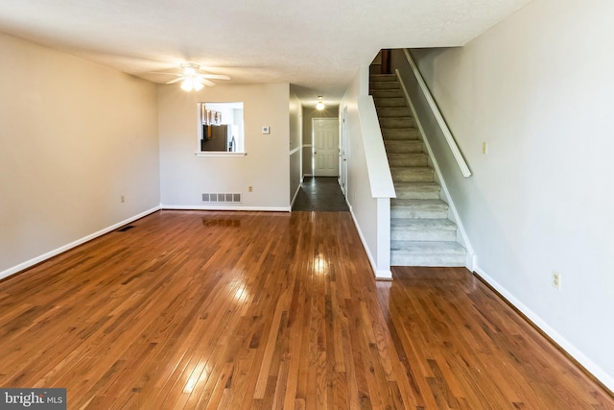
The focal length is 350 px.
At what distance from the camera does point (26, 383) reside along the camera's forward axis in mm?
1841

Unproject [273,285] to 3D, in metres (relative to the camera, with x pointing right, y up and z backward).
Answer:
(-0.29, -0.72, -3.14)

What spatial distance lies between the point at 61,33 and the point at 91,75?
1.30 meters

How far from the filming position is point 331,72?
16.5 ft

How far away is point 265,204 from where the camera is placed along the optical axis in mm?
6391

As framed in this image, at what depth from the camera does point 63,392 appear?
5.85 ft

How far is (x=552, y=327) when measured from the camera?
2.29 meters

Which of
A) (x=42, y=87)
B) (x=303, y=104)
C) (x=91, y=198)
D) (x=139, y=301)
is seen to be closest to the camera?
(x=139, y=301)

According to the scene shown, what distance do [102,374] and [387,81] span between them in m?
6.14

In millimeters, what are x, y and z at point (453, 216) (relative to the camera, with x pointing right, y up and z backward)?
(1635, -129, -3955)

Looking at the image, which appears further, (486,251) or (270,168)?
(270,168)

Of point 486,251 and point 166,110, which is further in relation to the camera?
point 166,110

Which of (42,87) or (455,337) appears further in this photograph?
(42,87)

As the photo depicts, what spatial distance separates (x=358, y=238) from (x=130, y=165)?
363cm

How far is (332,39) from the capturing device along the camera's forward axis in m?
3.41

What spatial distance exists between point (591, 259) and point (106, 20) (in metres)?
3.81

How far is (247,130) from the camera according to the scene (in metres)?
6.24

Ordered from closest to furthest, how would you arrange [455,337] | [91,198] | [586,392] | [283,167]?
1. [586,392]
2. [455,337]
3. [91,198]
4. [283,167]

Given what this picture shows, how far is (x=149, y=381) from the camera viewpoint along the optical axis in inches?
73.6

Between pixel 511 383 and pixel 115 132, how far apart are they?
17.4 ft

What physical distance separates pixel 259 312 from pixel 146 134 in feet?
14.6

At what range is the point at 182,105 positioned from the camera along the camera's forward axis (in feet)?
20.5

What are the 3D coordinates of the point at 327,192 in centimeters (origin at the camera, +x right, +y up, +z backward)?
(49, 30, -848)
